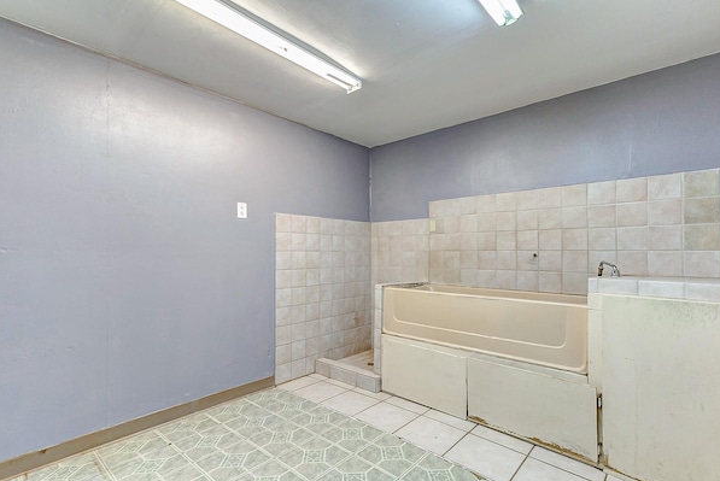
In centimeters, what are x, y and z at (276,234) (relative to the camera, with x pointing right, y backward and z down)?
(-71, -288, -5)

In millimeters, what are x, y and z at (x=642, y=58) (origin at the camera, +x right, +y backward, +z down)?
(1730, -2052, -1114)

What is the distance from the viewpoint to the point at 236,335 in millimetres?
2591

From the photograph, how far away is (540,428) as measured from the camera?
189cm

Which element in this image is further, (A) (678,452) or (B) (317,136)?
(B) (317,136)

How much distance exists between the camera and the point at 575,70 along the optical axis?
2.19 metres

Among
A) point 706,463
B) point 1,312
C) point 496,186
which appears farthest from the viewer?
point 496,186

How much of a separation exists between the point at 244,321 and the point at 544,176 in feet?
8.62

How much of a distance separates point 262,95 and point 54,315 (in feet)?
6.25

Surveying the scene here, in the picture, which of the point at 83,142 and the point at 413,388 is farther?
the point at 413,388

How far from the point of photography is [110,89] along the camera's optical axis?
6.73 ft

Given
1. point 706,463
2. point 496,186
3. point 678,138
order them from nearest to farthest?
point 706,463 → point 678,138 → point 496,186

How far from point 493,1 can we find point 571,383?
1979mm

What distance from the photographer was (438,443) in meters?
1.93

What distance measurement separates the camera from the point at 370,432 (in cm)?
205

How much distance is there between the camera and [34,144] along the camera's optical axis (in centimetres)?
181

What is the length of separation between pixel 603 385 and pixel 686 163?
1492 mm

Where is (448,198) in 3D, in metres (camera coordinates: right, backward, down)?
(0.84, -3.20, -0.40)

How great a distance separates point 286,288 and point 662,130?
294 cm

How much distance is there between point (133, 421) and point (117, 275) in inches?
35.6

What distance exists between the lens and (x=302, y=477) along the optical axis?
163 cm

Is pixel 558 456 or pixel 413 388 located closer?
pixel 558 456

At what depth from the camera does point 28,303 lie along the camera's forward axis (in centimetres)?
176
